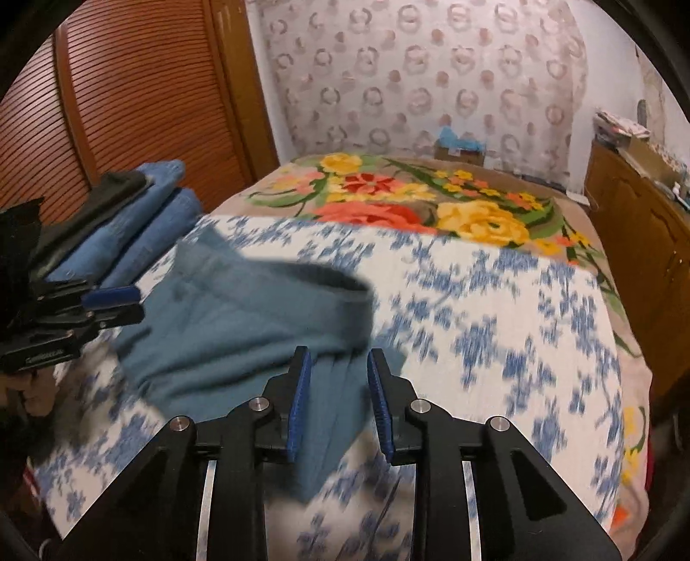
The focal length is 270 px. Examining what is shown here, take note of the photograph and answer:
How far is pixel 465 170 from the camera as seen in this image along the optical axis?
1.014 m

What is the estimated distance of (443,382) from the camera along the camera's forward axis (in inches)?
5.92

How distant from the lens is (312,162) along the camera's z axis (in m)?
1.209

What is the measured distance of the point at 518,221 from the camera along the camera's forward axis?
70.8 centimetres

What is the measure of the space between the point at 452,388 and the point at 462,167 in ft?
3.902

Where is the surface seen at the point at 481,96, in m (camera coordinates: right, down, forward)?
(0.922, -1.216, 1.187)

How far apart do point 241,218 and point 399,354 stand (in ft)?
0.903

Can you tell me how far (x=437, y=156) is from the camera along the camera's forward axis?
1488mm

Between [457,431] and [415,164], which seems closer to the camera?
[457,431]

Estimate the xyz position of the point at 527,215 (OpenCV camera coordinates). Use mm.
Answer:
(657, -243, 725)

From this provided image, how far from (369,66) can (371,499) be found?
202.2 centimetres

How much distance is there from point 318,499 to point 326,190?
39.76 inches

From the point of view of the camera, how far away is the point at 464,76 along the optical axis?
1.144m

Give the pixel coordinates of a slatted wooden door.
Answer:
(129, 95)

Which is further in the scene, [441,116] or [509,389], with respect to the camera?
[441,116]

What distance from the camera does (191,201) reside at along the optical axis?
1.105ft

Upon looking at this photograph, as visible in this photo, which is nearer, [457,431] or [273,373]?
[457,431]

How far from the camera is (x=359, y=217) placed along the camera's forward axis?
2.679 feet
